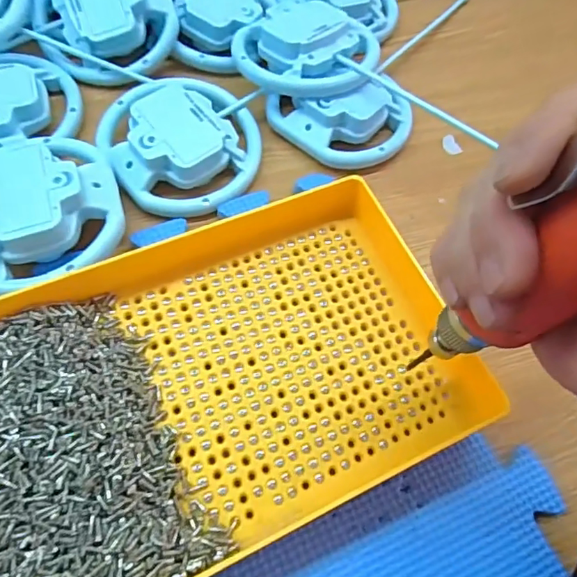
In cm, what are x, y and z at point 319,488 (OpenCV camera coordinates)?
(1.4, 9.1, 24.5)

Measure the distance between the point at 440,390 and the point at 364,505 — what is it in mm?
68

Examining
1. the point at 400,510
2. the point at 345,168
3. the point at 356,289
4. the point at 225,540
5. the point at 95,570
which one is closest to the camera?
the point at 95,570

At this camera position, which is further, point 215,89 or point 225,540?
point 215,89

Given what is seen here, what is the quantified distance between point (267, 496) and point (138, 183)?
0.194 metres

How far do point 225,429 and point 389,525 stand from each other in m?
0.088

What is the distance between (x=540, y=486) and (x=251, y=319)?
166mm

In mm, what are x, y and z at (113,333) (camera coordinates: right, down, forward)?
(-88, 22, 262)

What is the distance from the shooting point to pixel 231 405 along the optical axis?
256mm

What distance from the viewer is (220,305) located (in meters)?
0.279

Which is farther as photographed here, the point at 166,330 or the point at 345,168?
the point at 345,168

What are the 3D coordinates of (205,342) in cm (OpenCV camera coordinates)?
(-4.3, 2.7, 26.9)

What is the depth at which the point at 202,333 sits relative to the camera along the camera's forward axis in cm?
27.1

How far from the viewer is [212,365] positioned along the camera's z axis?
0.264 meters

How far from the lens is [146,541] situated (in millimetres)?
214

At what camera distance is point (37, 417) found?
22.8cm

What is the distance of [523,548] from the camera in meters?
0.250

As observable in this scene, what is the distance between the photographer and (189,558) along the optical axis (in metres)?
0.217

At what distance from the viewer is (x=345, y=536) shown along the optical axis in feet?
0.807

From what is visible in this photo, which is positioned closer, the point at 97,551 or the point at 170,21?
the point at 97,551

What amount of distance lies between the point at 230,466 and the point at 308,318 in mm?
84

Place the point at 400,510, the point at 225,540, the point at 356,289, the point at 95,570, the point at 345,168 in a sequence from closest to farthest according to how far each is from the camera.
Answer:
the point at 95,570
the point at 225,540
the point at 400,510
the point at 356,289
the point at 345,168

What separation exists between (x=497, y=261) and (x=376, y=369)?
0.447 feet
